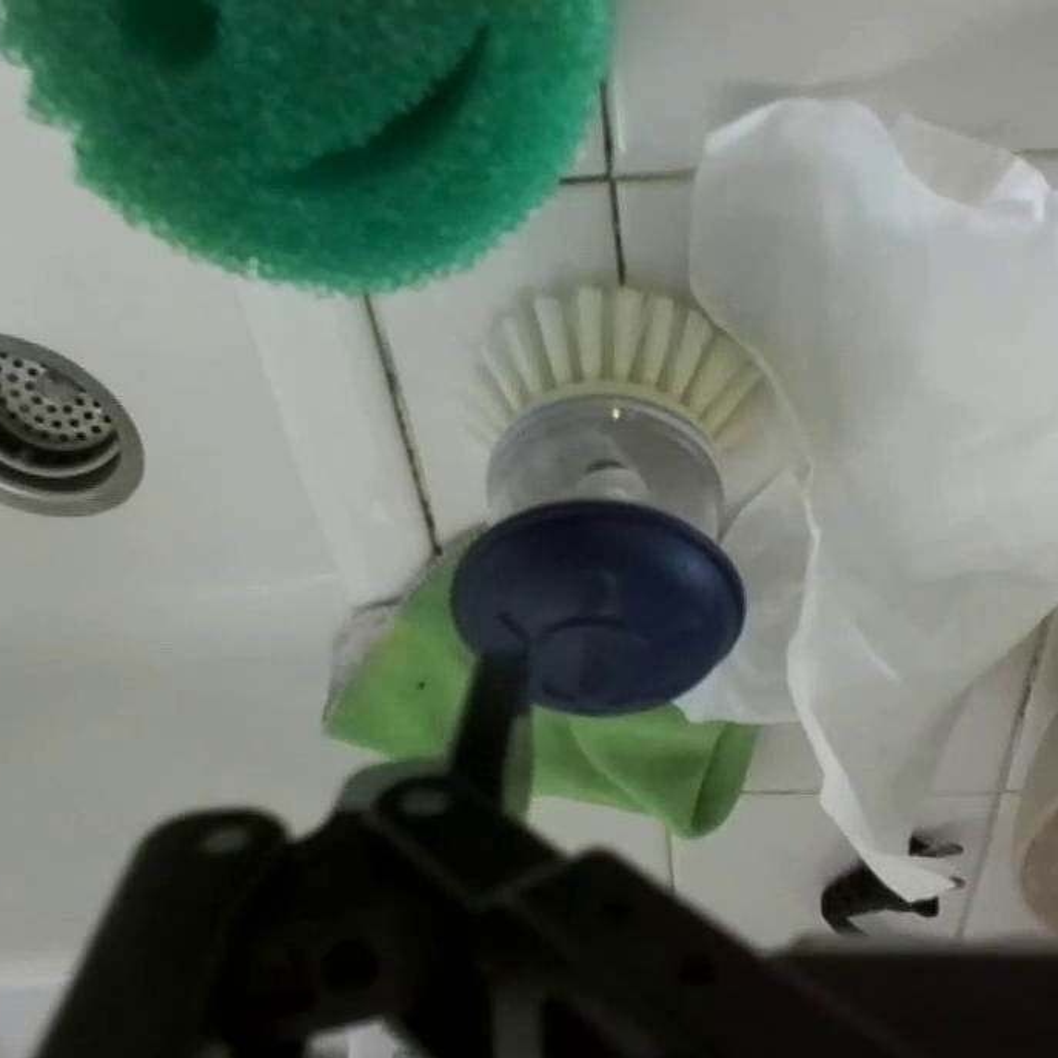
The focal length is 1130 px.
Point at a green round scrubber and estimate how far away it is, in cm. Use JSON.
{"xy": [325, 136], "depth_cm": 18.7}
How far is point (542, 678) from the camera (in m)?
0.220
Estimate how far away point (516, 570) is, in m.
0.214
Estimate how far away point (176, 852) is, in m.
0.105
